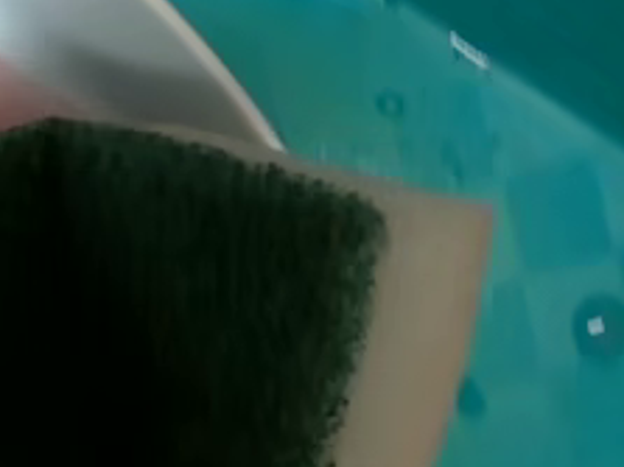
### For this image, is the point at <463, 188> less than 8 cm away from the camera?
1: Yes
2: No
2

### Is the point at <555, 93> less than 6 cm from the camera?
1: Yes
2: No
2

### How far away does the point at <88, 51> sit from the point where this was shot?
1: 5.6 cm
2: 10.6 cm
2

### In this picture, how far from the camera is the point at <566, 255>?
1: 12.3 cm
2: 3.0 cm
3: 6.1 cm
1

